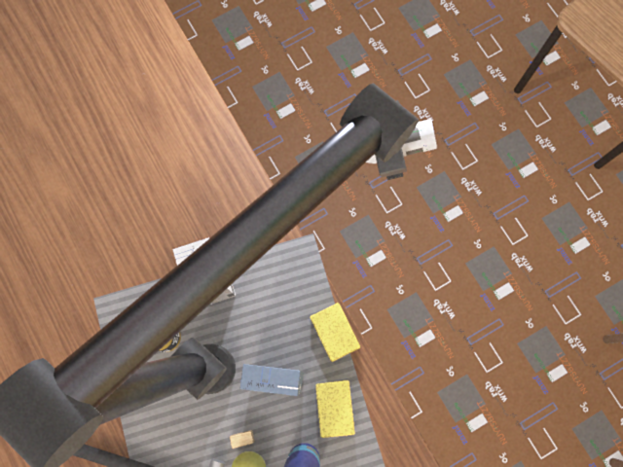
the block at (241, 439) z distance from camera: 1.2 meters
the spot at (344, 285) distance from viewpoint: 2.1 meters
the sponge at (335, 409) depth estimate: 1.2 meters
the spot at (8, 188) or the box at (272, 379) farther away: the spot at (8, 188)
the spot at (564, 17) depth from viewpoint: 1.8 meters
